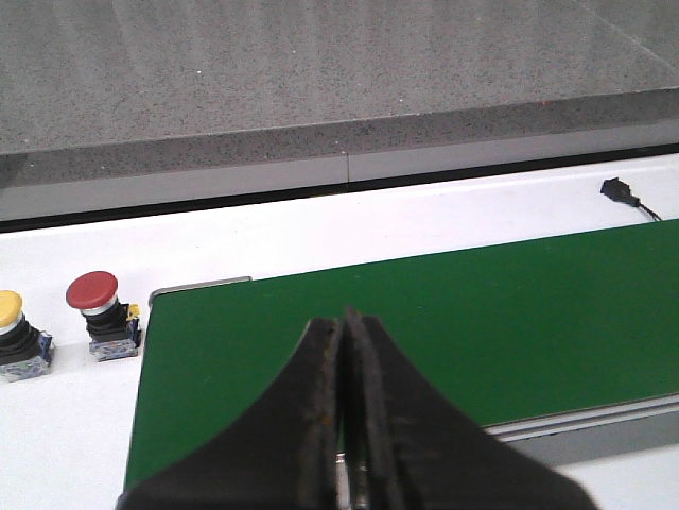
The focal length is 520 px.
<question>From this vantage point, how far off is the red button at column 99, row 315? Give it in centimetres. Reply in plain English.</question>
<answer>The z-distance from the camera to the red button at column 99, row 315 is 41 centimetres.</answer>
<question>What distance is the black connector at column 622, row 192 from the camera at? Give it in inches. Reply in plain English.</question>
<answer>The black connector at column 622, row 192 sits 22 inches from the camera.</answer>
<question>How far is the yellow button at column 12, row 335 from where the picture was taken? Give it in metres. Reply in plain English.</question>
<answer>Relative to the camera, the yellow button at column 12, row 335 sits at a depth of 0.40 metres.</answer>
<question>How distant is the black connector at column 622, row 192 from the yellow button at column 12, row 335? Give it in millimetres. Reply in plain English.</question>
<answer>The distance separating the yellow button at column 12, row 335 and the black connector at column 622, row 192 is roughly 589 millimetres.</answer>
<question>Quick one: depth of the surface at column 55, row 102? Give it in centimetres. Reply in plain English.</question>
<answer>Along the camera's viewing axis, the surface at column 55, row 102 is 59 centimetres out.</answer>
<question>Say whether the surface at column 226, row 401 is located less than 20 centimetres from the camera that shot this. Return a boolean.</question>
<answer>False</answer>
